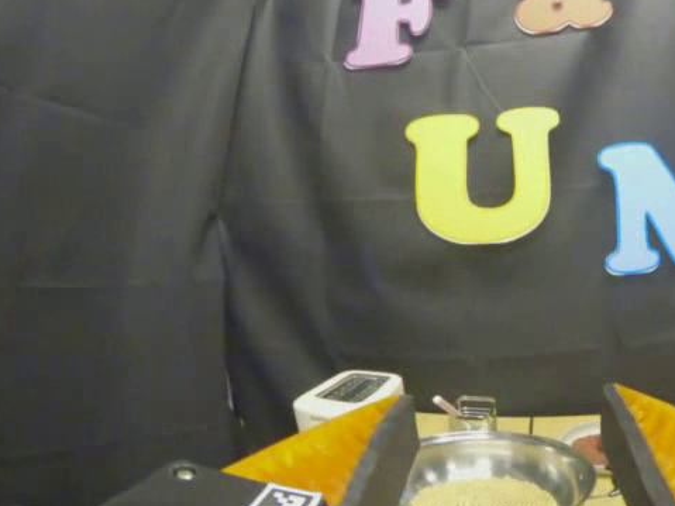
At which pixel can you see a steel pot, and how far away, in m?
(491, 491), 0.545 m

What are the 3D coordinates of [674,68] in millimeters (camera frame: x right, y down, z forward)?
(768, -485, 749)

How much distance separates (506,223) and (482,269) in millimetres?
128

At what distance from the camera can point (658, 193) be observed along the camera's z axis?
774mm

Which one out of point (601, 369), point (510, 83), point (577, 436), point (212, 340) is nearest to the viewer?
point (577, 436)

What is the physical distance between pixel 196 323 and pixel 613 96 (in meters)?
1.177

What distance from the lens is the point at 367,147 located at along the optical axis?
3.515 feet

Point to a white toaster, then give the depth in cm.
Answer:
(344, 391), 78.9 cm

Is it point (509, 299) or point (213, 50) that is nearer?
point (509, 299)

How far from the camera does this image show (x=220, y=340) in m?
1.130

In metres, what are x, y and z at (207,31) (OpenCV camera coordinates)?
(-0.446, -0.690, 1.169)

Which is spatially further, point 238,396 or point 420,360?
point 238,396

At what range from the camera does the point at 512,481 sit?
55.7 centimetres

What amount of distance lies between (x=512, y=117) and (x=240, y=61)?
0.874m

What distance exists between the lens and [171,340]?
101.7cm

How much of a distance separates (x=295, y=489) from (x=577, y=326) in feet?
3.022

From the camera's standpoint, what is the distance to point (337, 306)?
3.559ft

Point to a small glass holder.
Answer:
(472, 410)

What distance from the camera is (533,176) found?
2.933 ft

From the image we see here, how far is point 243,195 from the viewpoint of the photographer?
1195mm
